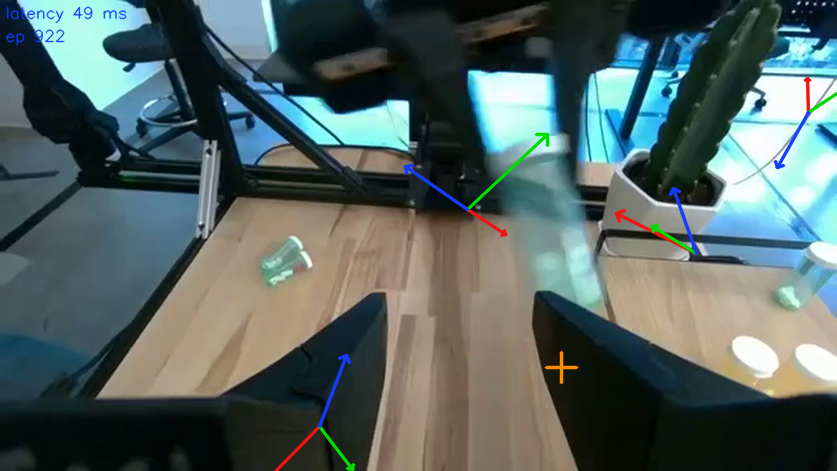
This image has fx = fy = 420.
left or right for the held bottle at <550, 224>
right
